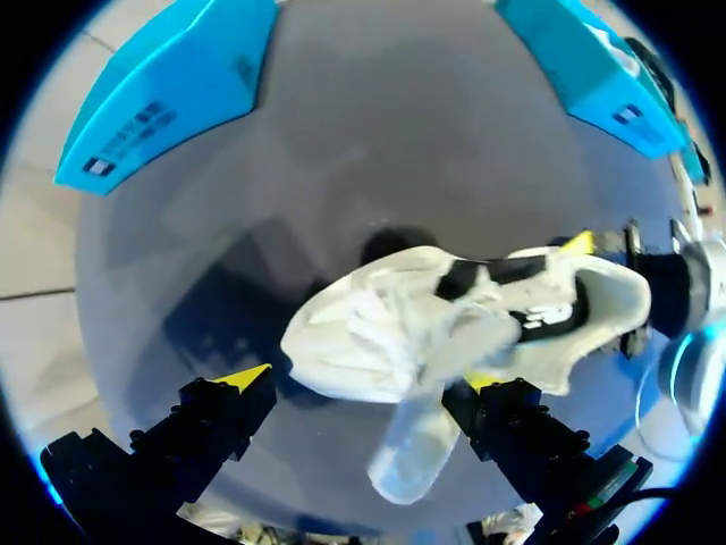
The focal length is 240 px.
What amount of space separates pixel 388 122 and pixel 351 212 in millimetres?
101

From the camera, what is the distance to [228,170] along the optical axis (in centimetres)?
20.8

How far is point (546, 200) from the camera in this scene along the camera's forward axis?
0.620 feet

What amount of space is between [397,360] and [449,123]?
8.71 inches

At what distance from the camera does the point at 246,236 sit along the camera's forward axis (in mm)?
210

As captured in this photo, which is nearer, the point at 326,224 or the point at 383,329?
the point at 383,329

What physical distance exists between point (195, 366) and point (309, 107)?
31.7 cm

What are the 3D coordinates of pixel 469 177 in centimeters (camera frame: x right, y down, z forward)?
(10.1, -9.4, 19.4)

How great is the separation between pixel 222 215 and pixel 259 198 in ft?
0.149

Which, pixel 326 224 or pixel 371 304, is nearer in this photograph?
pixel 371 304

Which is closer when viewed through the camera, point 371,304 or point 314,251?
point 371,304

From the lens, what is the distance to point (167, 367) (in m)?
0.228

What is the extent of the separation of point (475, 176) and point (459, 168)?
0.056 ft

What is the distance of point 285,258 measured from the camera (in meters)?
0.209

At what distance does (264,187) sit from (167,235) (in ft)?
0.480

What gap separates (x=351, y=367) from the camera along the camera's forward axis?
144mm

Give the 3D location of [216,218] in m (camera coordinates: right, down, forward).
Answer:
(-0.150, -0.062, 0.212)

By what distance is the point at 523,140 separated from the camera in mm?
186

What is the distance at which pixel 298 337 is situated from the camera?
0.509 ft

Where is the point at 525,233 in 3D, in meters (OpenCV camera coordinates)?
(0.162, -0.044, 0.193)

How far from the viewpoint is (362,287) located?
136mm
